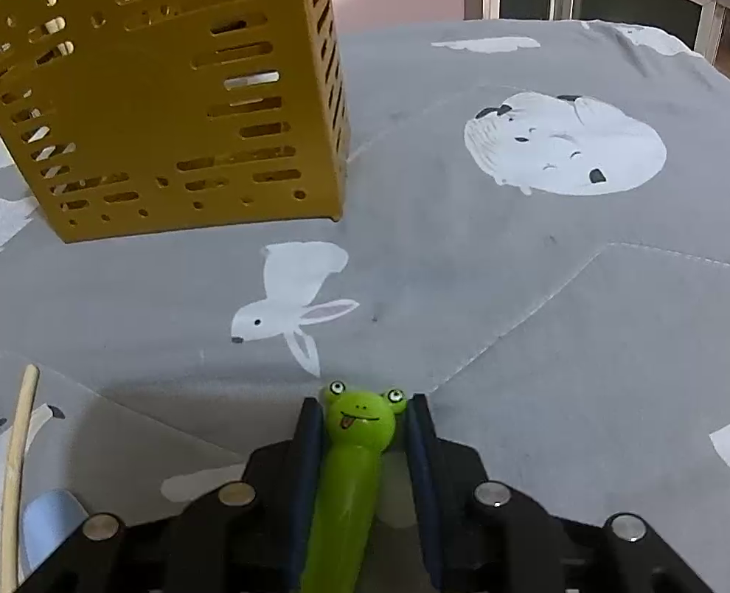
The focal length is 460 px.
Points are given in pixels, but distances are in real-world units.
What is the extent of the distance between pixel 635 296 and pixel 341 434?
4.45 inches

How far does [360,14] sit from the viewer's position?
3.293ft

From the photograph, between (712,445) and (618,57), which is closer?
(712,445)

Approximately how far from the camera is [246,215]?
18.6cm

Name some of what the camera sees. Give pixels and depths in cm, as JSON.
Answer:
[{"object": "yellow slotted utensil holder", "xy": [169, 80], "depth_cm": 13.7}, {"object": "green frog-headed utensil", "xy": [349, 500], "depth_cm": 10.3}]

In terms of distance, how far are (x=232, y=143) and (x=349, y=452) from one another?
4.63 inches

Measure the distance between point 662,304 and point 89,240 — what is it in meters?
0.25

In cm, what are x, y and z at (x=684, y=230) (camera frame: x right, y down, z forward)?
(13.8, -2.8, 16.0)

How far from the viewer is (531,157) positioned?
195 mm

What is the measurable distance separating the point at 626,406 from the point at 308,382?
0.10 meters

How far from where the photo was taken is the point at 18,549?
10.1 centimetres

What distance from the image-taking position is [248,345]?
0.15 m

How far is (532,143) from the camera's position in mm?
201

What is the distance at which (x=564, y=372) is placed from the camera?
0.423 feet

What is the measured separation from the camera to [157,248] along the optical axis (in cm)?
18.5

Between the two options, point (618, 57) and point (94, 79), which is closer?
point (94, 79)

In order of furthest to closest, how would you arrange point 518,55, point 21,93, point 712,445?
point 518,55 > point 21,93 > point 712,445

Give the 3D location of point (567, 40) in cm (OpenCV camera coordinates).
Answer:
(15.9, -20.0, 28.9)
